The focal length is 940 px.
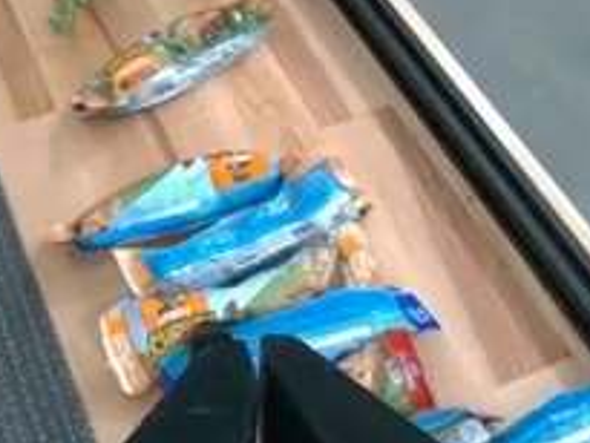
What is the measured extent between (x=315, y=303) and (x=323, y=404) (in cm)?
35.3

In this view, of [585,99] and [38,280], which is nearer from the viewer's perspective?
[38,280]

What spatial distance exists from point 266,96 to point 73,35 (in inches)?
5.02

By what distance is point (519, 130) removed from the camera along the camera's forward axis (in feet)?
5.349

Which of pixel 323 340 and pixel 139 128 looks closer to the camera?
pixel 323 340

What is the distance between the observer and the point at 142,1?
1.908ft

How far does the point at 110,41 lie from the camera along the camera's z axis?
56.1 centimetres

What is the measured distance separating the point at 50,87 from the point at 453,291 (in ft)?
0.837

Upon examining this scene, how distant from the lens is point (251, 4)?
1.827 ft

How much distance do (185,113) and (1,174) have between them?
108mm

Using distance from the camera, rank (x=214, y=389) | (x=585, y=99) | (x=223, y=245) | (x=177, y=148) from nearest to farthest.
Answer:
(x=214, y=389)
(x=223, y=245)
(x=177, y=148)
(x=585, y=99)

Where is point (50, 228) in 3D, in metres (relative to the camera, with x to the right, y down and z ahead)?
(-0.129, 0.004, 0.481)

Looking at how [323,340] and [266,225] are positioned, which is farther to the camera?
[266,225]

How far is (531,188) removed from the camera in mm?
488

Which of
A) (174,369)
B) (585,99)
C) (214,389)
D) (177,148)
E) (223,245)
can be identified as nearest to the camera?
(214,389)

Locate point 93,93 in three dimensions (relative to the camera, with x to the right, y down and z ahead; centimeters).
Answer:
(-11.3, -7.1, 51.6)

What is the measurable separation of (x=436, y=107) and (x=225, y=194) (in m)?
0.128

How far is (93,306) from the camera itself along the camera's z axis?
0.456 m

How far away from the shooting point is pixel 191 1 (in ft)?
1.913

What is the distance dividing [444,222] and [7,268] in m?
0.225

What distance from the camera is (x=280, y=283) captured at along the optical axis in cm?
44.0

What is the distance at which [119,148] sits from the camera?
514 millimetres

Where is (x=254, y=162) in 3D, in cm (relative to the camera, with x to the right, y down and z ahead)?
(-2.2, -3.0, 48.0)
